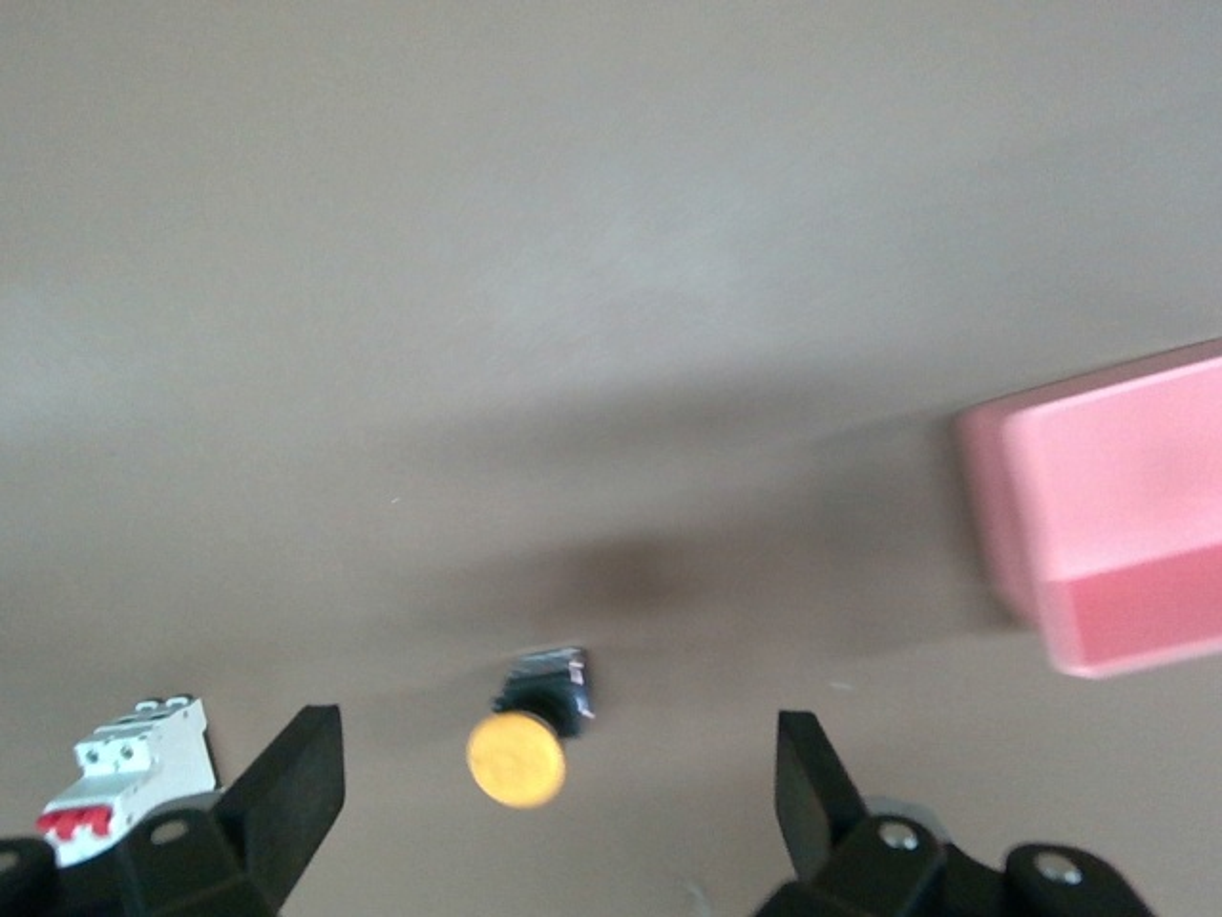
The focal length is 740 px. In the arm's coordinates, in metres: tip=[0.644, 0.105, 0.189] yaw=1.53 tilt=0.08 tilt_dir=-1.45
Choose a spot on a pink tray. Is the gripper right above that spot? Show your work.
Pink tray: at (1093, 469)
Going straight down, the gripper lands at: (620, 532)
Offset right in the image ≈ 0.220 m
Offset up in the image ≈ 0.031 m
Image right, in the arm's axes = (cos(yaw), sin(yaw)) = (cos(1.53), sin(1.53)) = (0.041, 0.999)
Image up, in the arm's axes = (-sin(yaw), cos(yaw)) = (-0.999, 0.041)
Move = offset right × image right + offset up × image up = 0.220 × (0.041, 0.999) + 0.031 × (-0.999, 0.041) = (-0.022, 0.221) m
Target = tip + move = (0.644, 0.105) + (-0.022, 0.221) = (0.622, 0.326) m
Distance to move = √((-0.022)² + 0.221²) = 0.222 m
Lined up (within 0.02 m)? 0.222 ≥ 0.02, so no
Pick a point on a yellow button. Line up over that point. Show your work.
Yellow button: at (516, 755)
Going straight down, the gripper lands at: (620, 532)
Offset right in the image ≈ -0.038 m
Offset up in the image ≈ -0.074 m
Image right, in the arm's axes = (cos(yaw), sin(yaw)) = (cos(1.53), sin(1.53)) = (0.041, 0.999)
Image up, in the arm's axes = (-sin(yaw), cos(yaw)) = (-0.999, 0.041)
Move = offset right × image right + offset up × image up = -0.038 × (0.041, 0.999) + (-0.074) × (-0.999, 0.041) = (0.072, -0.041) m
Target = tip + move = (0.644, 0.105) + (0.072, -0.041) = (0.716, 0.064) m
Distance to move = √(0.072² + (-0.041)²) = 0.083 m
Lined up already (within 0.02 m)? 0.083 ≥ 0.02, so no
